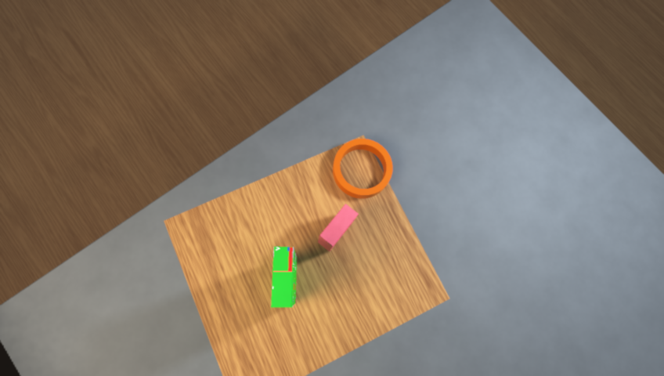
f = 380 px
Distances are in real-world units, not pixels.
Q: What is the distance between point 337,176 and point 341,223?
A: 10.0 cm
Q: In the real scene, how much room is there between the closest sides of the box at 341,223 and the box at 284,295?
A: 4.1 cm
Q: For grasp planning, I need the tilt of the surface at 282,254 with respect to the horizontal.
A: 0 degrees
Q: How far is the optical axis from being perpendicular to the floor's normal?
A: 75 degrees
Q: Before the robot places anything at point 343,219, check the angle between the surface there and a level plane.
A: 0 degrees
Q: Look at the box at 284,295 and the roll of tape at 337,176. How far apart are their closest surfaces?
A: 13.1 cm
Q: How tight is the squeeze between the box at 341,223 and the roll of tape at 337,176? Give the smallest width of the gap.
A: 3.3 cm
